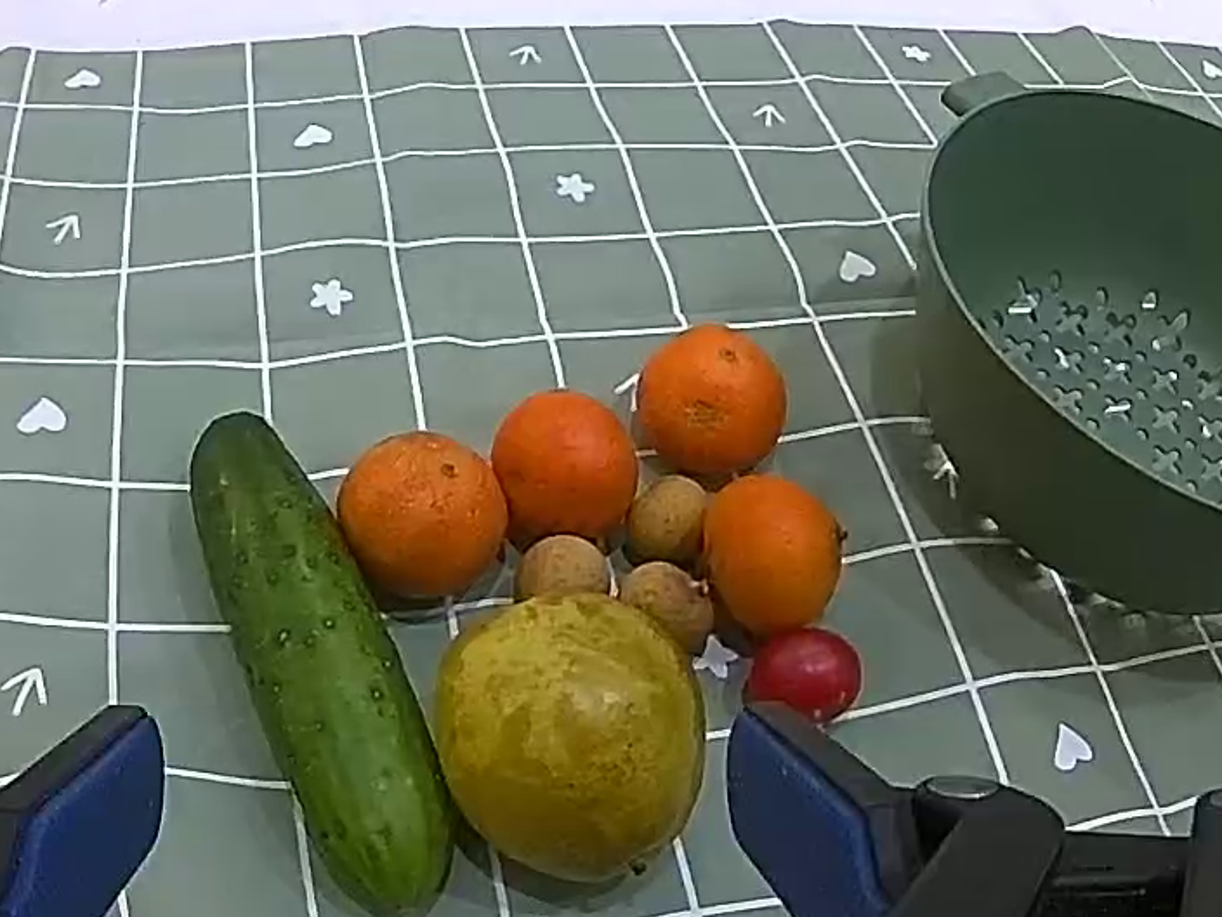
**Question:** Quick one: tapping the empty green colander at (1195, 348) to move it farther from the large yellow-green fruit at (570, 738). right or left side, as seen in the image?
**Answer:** left

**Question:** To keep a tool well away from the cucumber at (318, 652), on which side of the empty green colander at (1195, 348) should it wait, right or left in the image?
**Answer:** right

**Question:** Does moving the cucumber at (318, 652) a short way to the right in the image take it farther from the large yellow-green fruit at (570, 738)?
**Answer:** no

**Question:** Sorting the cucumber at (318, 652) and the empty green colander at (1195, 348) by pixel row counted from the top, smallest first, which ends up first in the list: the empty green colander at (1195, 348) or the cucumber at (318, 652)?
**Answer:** the empty green colander

